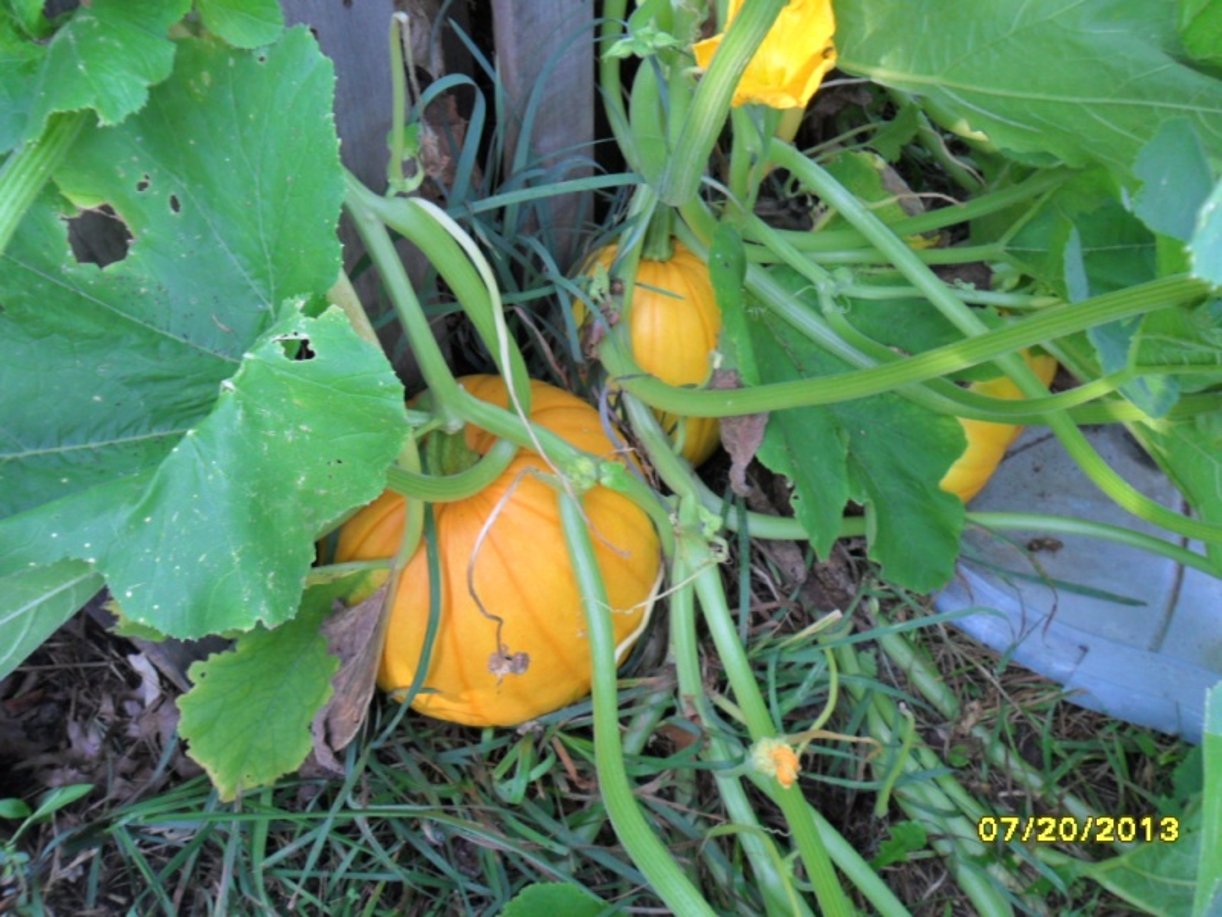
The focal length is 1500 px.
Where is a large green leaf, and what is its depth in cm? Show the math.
Location: (856, 456)
Edge pixels: (740, 309), (950, 575)
Span in the image = sqrt((950 - 740)**2 + (575 - 309)**2) = 339 px
True span ~ 26.0 cm
Depth = focal length * true span / span in the image = 1500 * 26.0 / 339 = 115.0 cm
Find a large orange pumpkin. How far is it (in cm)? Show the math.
Location: (510, 578)
Edge pixels: (443, 719), (590, 407)
Span in the image = sqrt((590 - 443)**2 + (719 - 407)**2) = 345 px
True span ~ 25.9 cm
Depth = focal length * true span / span in the image = 1500 * 25.9 / 345 = 112.6 cm
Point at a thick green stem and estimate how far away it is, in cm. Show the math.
Location: (454, 480)
Edge pixels: (393, 489), (517, 453)
Span in the image = sqrt((517 - 393)**2 + (489 - 453)**2) = 129 px
True span ~ 9.1 cm
Depth = focal length * true span / span in the image = 1500 * 9.1 / 129 = 105.8 cm
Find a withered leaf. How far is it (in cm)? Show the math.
Location: (350, 676)
Edge pixels: (326, 769), (384, 586)
Span in the image = sqrt((384 - 326)**2 + (769 - 586)**2) = 192 px
True span ~ 14.1 cm
Depth = focal length * true span / span in the image = 1500 * 14.1 / 192 = 110.2 cm
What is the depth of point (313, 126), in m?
0.885
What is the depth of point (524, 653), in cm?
111.7
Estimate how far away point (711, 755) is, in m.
1.168
